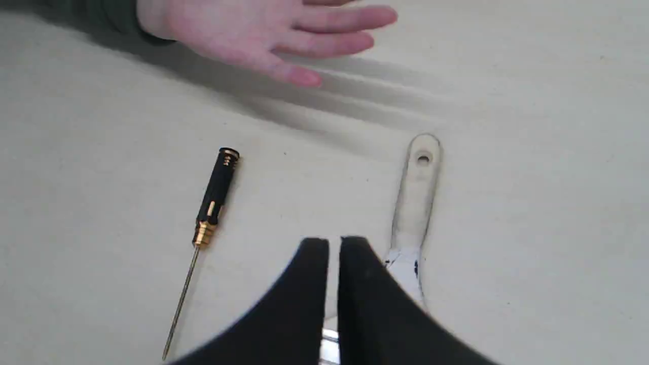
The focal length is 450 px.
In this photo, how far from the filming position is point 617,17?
388mm

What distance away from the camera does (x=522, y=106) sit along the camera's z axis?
0.369 m

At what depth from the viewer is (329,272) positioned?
4.33 inches

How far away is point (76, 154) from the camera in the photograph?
43.6cm

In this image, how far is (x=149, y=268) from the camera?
0.369 m

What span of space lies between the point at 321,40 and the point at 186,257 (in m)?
0.201

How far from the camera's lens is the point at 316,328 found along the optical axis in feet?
0.242

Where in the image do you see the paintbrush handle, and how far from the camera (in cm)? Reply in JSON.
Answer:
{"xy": [416, 197], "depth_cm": 34.2}

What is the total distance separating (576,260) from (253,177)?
0.820 ft

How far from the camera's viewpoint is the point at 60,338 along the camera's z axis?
0.359 m

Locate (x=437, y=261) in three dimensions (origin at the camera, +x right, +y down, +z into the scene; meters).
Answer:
(0.082, 0.065, 0.328)

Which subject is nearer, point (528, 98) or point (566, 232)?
point (566, 232)

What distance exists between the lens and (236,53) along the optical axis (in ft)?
1.131

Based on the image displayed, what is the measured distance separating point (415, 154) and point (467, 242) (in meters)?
0.079

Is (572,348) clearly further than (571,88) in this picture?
No

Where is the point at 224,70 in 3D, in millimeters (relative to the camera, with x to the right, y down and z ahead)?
(-98, -100, 447)

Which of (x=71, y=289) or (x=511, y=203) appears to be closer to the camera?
(x=511, y=203)

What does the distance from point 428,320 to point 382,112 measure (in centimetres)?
32.5

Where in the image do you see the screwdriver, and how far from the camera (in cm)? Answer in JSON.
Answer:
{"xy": [215, 195], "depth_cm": 36.6}
